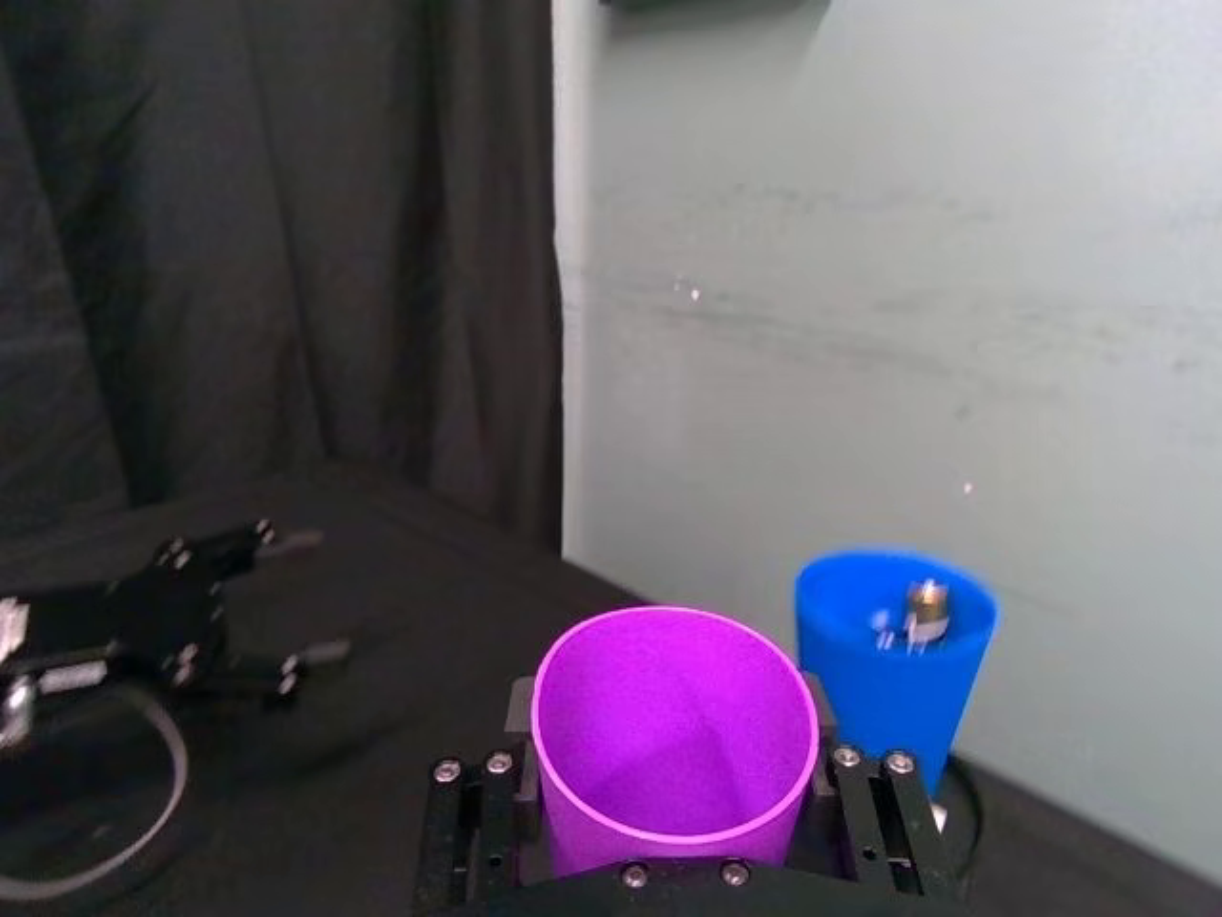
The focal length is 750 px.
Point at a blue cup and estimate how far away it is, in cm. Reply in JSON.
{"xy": [898, 696], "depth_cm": 22.3}
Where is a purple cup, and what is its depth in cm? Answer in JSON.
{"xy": [673, 721], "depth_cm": 16.9}
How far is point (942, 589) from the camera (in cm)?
25.8
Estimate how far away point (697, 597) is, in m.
0.967
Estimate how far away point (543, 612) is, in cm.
57.1
